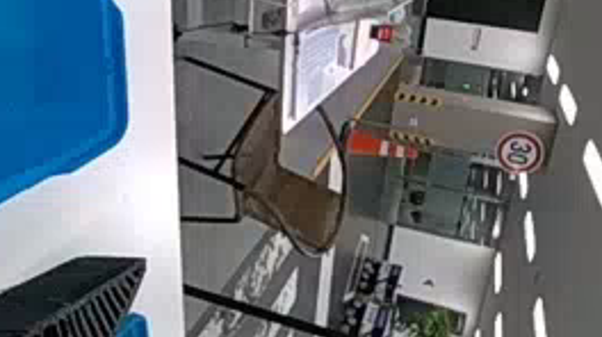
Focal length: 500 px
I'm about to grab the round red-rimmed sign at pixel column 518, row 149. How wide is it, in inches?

16.9 inches.

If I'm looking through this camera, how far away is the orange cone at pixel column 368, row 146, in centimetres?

513.0 centimetres.

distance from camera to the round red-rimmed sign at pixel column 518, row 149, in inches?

190.7 inches.

